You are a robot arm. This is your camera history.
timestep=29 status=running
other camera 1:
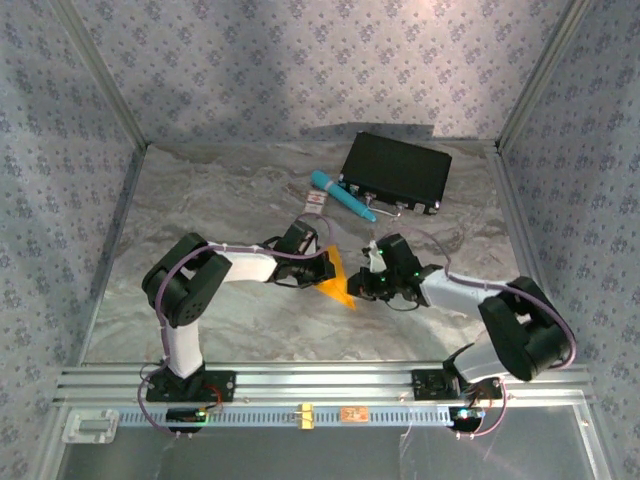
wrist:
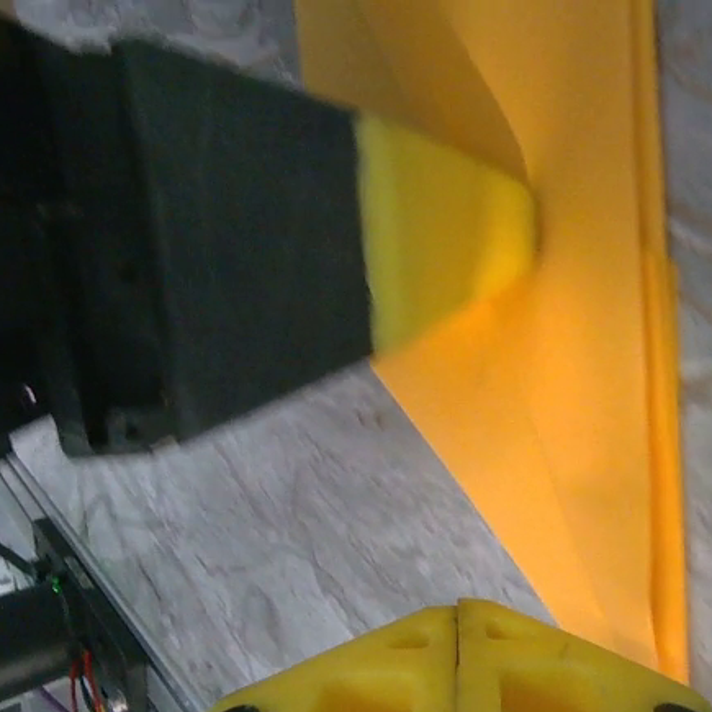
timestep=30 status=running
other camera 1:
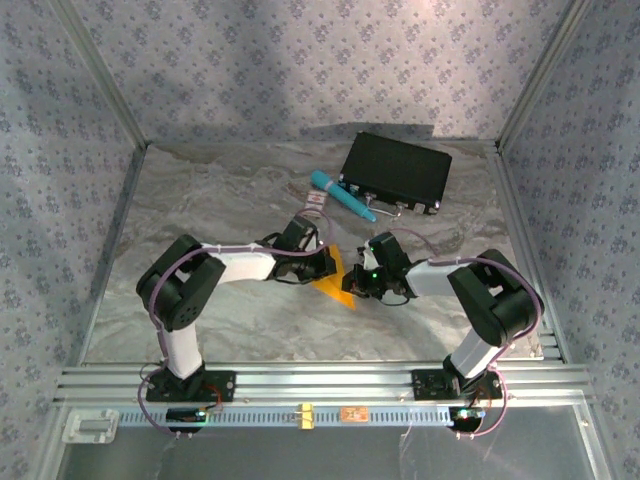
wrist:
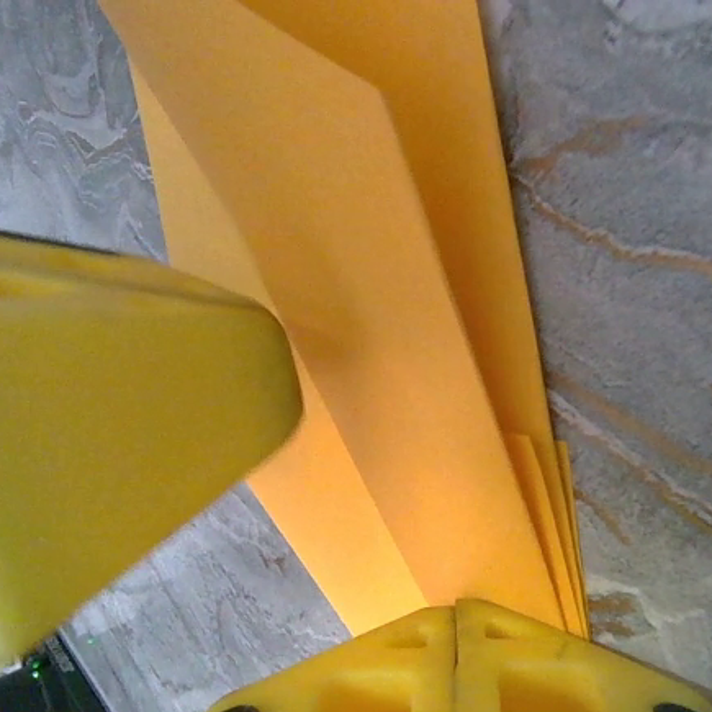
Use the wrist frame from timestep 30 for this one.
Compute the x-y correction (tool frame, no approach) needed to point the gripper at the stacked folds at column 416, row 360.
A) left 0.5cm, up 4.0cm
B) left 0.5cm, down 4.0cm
A) left 0.5cm, up 4.0cm
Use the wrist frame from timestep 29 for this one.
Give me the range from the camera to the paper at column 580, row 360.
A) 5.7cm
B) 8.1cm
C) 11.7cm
C) 11.7cm
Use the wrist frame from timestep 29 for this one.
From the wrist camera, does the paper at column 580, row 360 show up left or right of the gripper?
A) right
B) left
A) right
